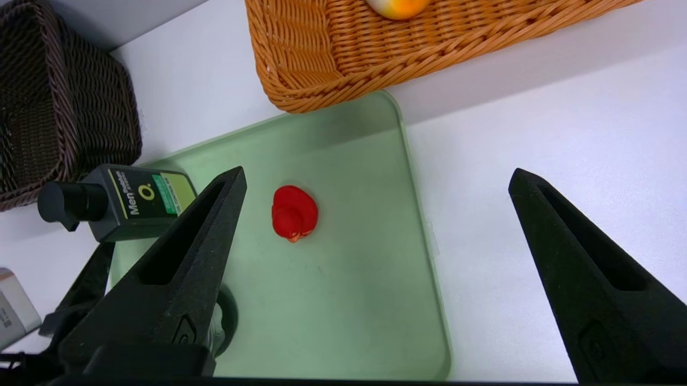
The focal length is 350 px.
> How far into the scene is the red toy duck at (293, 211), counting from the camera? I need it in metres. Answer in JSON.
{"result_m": 0.313}
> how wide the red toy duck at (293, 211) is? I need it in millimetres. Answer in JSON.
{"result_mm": 43}
